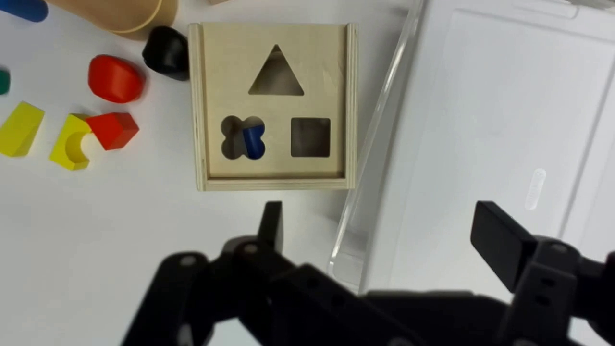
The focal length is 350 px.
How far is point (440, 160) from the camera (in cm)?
33.7
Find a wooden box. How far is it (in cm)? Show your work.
Pixel: (277, 106)
Edges: (273, 24), (274, 189)
Size in the image = √((274 - 273)² + (189 - 24)²) = 165 px
True size ≈ 14.1 cm
Depth = focal length · true size / size in the image = 350 · 14.1 / 165 = 29.9 cm
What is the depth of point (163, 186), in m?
0.45
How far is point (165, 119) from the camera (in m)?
0.43
